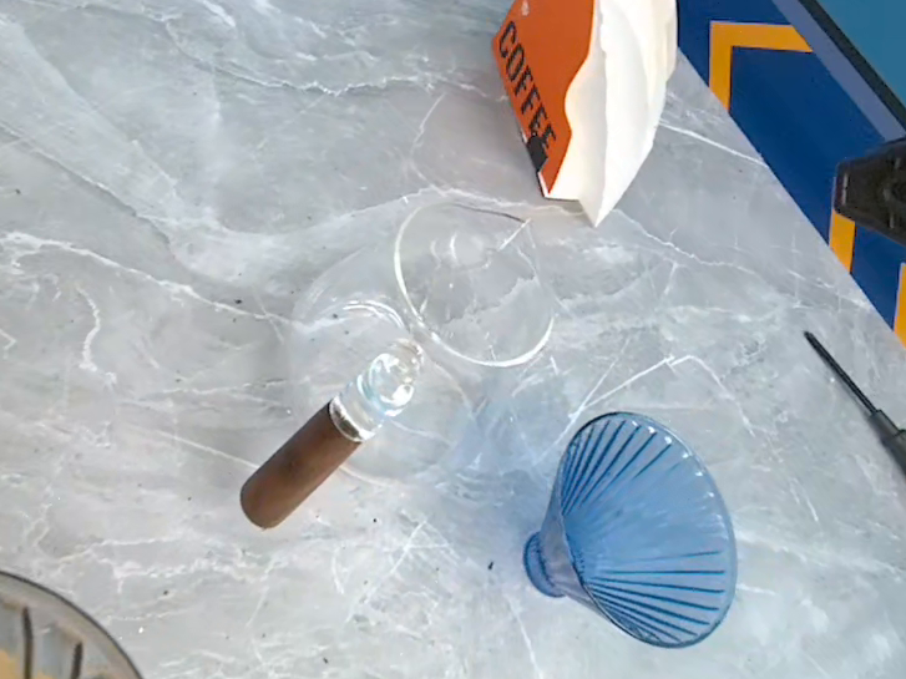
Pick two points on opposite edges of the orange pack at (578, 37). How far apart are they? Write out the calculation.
True size ≈ 11.5 cm
Edge pixels: (513, 5), (667, 82)
Size in pixels = √((667 - 513)² + (82 - 5)²) = 172 px
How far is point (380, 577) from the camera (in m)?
0.395
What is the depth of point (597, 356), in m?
0.509
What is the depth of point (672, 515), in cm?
39.5
